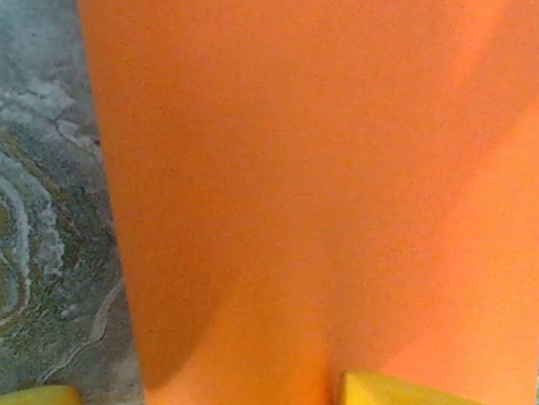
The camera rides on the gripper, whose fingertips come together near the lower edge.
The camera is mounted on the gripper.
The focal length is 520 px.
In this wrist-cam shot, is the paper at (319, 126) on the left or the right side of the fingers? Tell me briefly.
From what I can see, right.

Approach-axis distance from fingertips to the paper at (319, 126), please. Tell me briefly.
1.5 cm from the fingertips.

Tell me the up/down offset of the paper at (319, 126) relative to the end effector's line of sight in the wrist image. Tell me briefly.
4.7 cm up in the tool frame.

